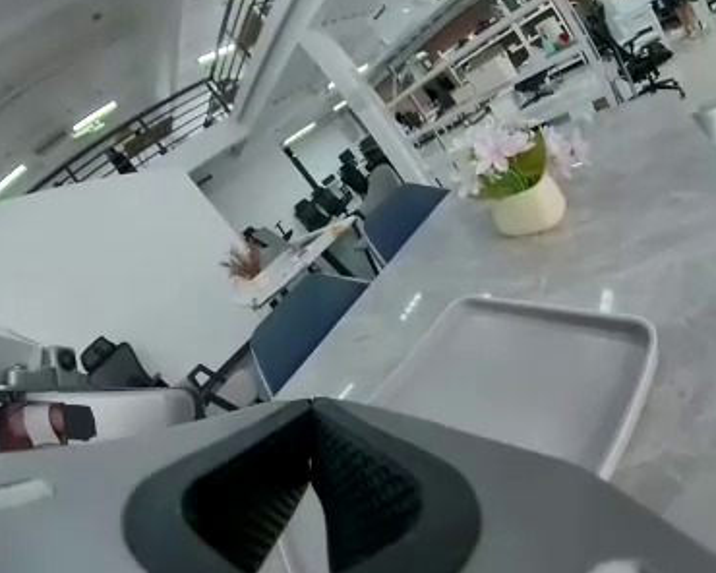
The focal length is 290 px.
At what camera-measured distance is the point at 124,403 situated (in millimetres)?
124

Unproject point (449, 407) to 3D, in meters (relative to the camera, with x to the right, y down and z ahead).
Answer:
(0.104, 0.135, 0.317)

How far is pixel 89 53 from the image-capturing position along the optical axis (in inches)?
106.02

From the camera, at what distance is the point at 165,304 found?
2.425 metres

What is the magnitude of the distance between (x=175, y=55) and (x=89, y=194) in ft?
11.237

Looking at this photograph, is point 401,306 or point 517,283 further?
point 401,306

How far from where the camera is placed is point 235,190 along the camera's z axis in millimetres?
4600

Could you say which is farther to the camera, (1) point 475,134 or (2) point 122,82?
(2) point 122,82

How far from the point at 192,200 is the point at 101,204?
93.6 centimetres

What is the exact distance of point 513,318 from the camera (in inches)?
13.88

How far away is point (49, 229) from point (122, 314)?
112.8 cm

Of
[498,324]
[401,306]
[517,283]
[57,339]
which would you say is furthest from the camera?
[57,339]

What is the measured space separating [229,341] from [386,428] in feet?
9.852

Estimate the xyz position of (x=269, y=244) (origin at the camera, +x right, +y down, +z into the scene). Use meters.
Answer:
(-0.514, -0.242, 1.651)

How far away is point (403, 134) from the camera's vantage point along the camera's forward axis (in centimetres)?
303.4

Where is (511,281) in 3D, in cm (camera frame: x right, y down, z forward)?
(23.2, -0.5, 42.6)

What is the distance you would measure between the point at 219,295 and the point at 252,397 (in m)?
1.722

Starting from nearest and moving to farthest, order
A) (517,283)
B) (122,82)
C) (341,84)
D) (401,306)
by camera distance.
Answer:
(517,283) < (401,306) < (341,84) < (122,82)

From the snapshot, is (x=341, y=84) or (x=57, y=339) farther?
(x=341, y=84)

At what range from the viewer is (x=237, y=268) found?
4.616ft

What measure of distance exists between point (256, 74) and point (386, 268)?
13.465 ft

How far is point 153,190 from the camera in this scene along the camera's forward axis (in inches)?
96.71

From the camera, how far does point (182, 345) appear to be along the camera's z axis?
2482 millimetres
